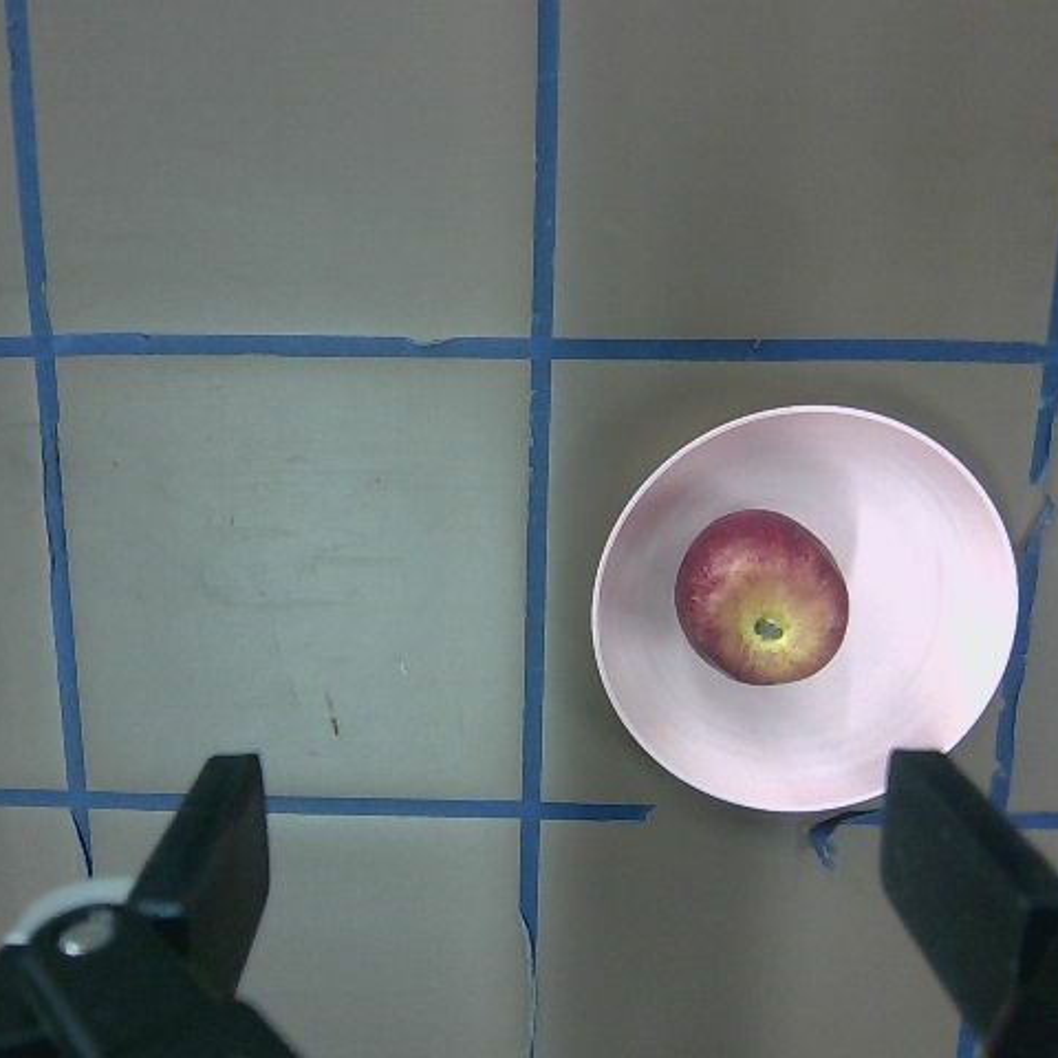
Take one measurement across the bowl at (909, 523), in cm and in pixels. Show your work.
Actual span ~ 19.6 cm
Opposite edges: (625, 722), (984, 489)
Apparent span = sqrt((984 - 625)**2 + (722 - 489)**2) = 428 px
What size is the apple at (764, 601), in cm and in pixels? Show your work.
Actual span ~ 7.7 cm
Opposite edges: (698, 535), (826, 663)
Apparent span = sqrt((826 - 698)**2 + (663 - 535)**2) = 181 px
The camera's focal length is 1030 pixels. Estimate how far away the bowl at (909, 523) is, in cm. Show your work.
Depth = focal length * actual span / apparent span = 1030 * 19.6 / 428 = 47.2 cm
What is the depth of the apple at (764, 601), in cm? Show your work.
Depth = focal length * actual span / apparent span = 1030 * 7.7 / 181 = 43.8 cm
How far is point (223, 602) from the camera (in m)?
0.517
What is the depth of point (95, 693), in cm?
52.9
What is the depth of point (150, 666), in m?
0.525
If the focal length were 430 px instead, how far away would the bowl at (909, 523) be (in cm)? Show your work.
Depth = focal length * actual span / apparent span = 430 * 19.6 / 428 = 19.7 cm
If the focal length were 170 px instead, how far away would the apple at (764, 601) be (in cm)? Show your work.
Depth = focal length * actual span / apparent span = 170 * 7.7 / 181 = 7.2 cm
